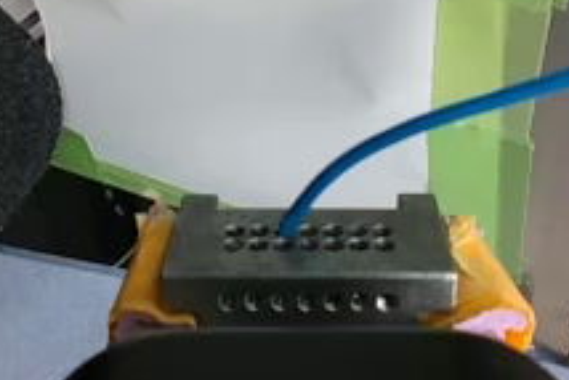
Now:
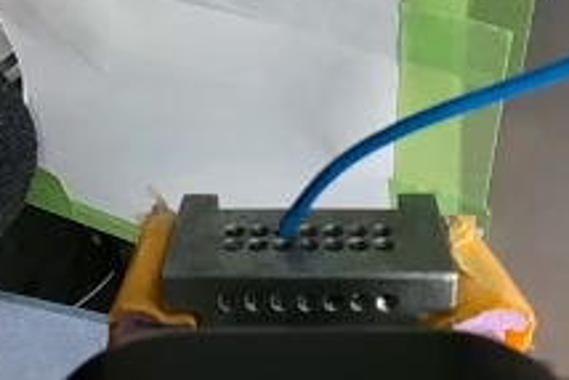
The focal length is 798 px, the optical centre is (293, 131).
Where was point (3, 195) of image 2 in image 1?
[30, 152]
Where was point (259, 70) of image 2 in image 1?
[290, 6]
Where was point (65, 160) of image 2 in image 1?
[89, 118]
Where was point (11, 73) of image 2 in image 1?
[35, 30]
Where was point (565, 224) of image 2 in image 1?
out of view
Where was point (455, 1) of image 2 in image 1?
out of view
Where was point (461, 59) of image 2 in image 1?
out of view
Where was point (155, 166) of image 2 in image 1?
[182, 118]
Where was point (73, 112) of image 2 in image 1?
[97, 67]
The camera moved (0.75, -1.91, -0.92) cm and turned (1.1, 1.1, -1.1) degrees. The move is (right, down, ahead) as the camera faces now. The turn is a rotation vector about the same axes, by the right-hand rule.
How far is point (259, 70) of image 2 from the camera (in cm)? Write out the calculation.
In image 1: (290, 6)
Lens distortion: small
With the camera's turn undone = (290, 6) rotated by (-1.1, -1.1, 1.1) degrees = (277, 21)
Shift in y = 21 - 70 = -49 px
Pixels from centre = 21 - 131 = -110 px
Depth = (focal length * move down - pixels from centre * move ahead) / shift = (798 * (-1.91) - (-110) * (-0.92)) / (-49) = (-1524.18 - 101.2) / (-49) = -1625.38 / (-49) = 33.2 cm
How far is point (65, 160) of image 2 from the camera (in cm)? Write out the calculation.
In image 1: (89, 118)
Lens distortion: small
With the camera's turn undone = (89, 118) rotated by (-1.1, -1.1, 1.1) degrees = (73, 129)
Shift in y = 129 - 160 = -31 px
Pixels from centre = 129 - 131 = -2 px
Depth = (focal length * move down - pixels from centre * move ahead) / shift = (798 * (-1.91) - (-2) * (-0.92)) / (-31) = (-1524.18 - 1.84) / (-31) = -1526.02 / (-31) = 49.2 cm
